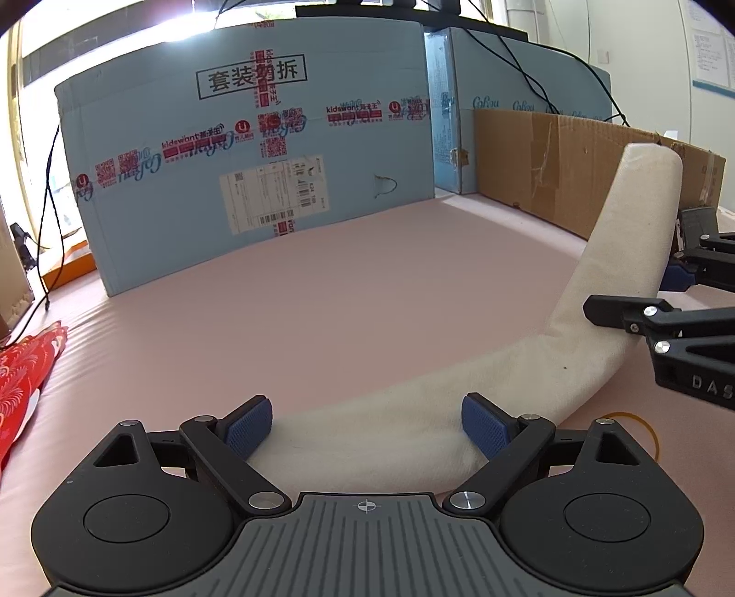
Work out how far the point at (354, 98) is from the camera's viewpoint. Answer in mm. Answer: 373 millimetres
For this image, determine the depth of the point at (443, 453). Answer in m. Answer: 0.129 metres
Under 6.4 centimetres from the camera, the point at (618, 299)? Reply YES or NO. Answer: NO
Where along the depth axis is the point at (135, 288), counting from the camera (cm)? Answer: 34.6 centimetres
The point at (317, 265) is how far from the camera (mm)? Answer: 334 millimetres
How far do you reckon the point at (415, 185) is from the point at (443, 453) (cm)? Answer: 42.2 centimetres
